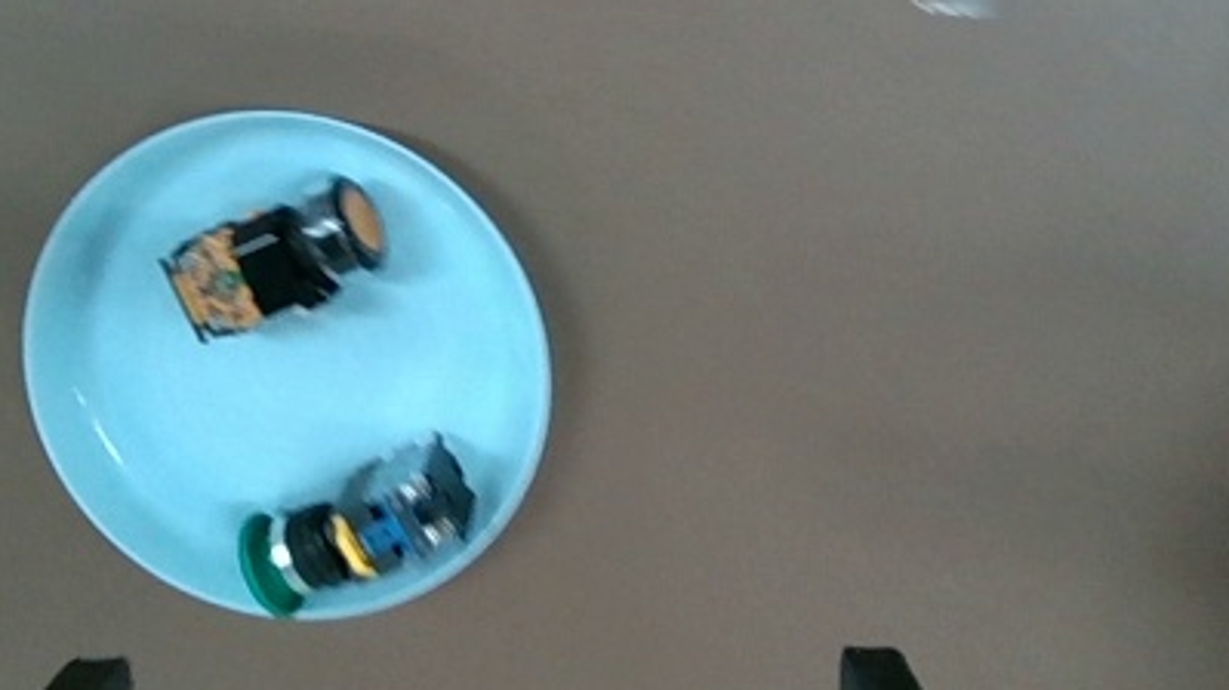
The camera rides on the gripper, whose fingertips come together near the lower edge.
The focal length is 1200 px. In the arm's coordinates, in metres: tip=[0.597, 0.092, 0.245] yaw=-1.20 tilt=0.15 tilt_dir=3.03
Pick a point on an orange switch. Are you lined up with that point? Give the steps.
Orange switch: at (272, 260)
Going straight down, the gripper lands at: (591, 241)
Gap right in the image ≈ -0.103 m
Gap up in the image ≈ 0.002 m
Image right, in the arm's axes = (cos(yaw), sin(yaw)) = (cos(-1.20), sin(-1.20)) = (0.362, -0.932)
Image up, in the arm's axes = (-sin(yaw), cos(yaw)) = (0.932, 0.362)
Move = gap right · image right + gap up · image up = -0.103 · (0.362, -0.932) + 0.002 · (0.932, 0.362) = (-0.035, 0.097) m
Target = tip + move = (0.597, 0.092) + (-0.035, 0.097) = (0.562, 0.189) m
Length of the move = √((-0.035)² + 0.097²) = 0.103 m
Lined up (within 0.02 m)? 0.103 ≥ 0.02, so no
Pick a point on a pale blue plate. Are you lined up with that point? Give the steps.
Pale blue plate: at (124, 395)
Going straight down, the gripper lands at: (591, 241)
Gap right in the image ≈ -0.171 m
Gap up in the image ≈ -0.057 m
Image right, in the arm's axes = (cos(yaw), sin(yaw)) = (cos(-1.20), sin(-1.20)) = (0.362, -0.932)
Image up, in the arm's axes = (-sin(yaw), cos(yaw)) = (0.932, 0.362)
Move = gap right · image right + gap up · image up = -0.171 · (0.362, -0.932) + (-0.057) · (0.932, 0.362) = (-0.115, 0.139) m
Target = tip + move = (0.597, 0.092) + (-0.115, 0.139) = (0.482, 0.231) m
Length of the move = √((-0.115)² + 0.139²) = 0.180 m
Lined up (within 0.02 m)? 0.180 ≥ 0.02, so no
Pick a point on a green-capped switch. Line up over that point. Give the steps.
Green-capped switch: at (358, 537)
Going straight down, the gripper lands at: (591, 241)
Gap right in the image ≈ -0.078 m
Gap up in the image ≈ -0.094 m
Image right, in the arm's axes = (cos(yaw), sin(yaw)) = (cos(-1.20), sin(-1.20)) = (0.362, -0.932)
Image up, in the arm's axes = (-sin(yaw), cos(yaw)) = (0.932, 0.362)
Move = gap right · image right + gap up · image up = -0.078 · (0.362, -0.932) + (-0.094) · (0.932, 0.362) = (-0.116, 0.039) m
Target = tip + move = (0.597, 0.092) + (-0.116, 0.039) = (0.481, 0.131) m
Length of the move = √((-0.116)² + 0.039²) = 0.122 m
Lined up before moving (within 0.02 m)? 0.122 ≥ 0.02, so no
